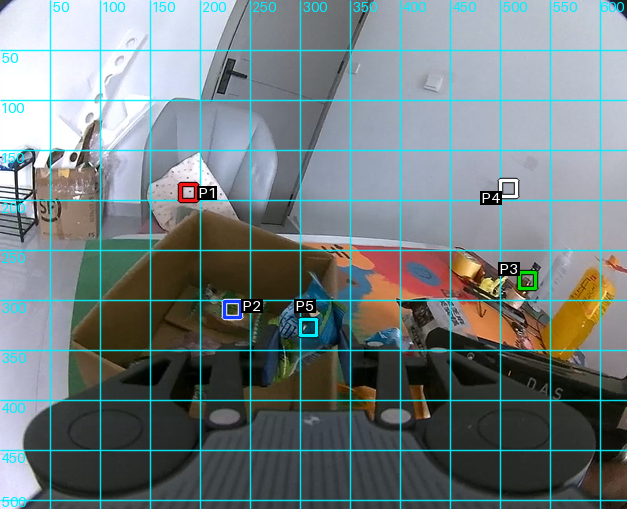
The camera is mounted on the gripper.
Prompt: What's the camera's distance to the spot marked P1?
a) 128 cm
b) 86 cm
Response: b)

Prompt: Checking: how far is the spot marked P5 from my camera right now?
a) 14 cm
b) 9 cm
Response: a)

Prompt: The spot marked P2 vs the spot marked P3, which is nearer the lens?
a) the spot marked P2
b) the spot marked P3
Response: a)

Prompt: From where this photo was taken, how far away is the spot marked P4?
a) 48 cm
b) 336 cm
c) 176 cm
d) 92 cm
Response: d)

